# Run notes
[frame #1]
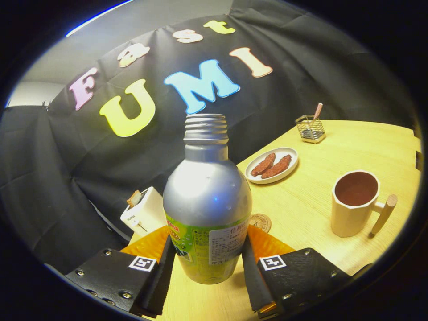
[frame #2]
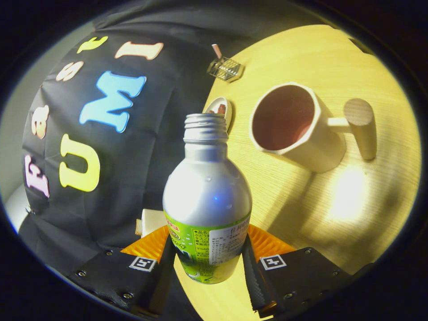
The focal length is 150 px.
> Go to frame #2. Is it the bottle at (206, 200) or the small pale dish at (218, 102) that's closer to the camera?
Pretty sure it's the bottle.
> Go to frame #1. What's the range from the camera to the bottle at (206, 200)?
Its depth is about 0.076m.
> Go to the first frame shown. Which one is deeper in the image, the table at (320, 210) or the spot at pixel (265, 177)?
The spot at pixel (265, 177), it's more distant.
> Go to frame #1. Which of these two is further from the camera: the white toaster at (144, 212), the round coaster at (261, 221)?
The farther one is the white toaster.
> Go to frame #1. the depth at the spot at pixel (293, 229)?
Approximately 0.251m.
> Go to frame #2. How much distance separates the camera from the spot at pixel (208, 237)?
Depth: 0.079m.
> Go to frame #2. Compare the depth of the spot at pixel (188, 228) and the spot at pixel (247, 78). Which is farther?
the spot at pixel (247, 78)
